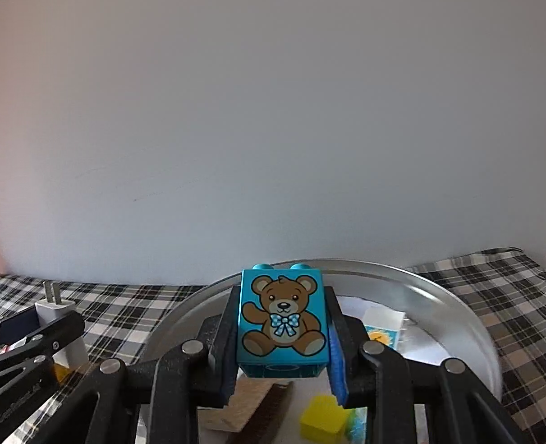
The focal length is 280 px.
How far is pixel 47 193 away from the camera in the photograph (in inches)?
13.59

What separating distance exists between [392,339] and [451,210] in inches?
9.31

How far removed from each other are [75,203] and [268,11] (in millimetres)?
382

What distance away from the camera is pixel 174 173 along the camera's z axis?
331mm

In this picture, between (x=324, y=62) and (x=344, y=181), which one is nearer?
(x=324, y=62)

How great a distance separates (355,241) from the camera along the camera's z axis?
36.4cm

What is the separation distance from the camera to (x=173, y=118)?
12.16 inches

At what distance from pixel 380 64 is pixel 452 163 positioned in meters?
0.167

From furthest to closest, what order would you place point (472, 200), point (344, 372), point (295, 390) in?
point (472, 200)
point (295, 390)
point (344, 372)

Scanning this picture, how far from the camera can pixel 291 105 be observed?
307mm

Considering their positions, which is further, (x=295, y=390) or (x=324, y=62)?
(x=324, y=62)

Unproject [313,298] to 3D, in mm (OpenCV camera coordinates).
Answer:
(15, 29, 101)

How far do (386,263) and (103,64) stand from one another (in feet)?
1.605

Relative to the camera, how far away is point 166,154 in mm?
322

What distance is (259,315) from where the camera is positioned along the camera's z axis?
97mm

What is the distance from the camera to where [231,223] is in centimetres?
35.8

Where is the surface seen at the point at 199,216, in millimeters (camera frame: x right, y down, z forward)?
(-96, -7, 352)

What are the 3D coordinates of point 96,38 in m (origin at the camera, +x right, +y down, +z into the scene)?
(-0.245, -0.251, 0.259)

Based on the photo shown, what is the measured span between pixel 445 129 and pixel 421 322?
0.248 m

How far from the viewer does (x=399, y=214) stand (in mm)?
348

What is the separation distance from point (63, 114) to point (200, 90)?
0.223m

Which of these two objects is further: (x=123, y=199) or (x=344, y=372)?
(x=123, y=199)

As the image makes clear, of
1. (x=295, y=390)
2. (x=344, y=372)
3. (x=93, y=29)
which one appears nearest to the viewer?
(x=344, y=372)
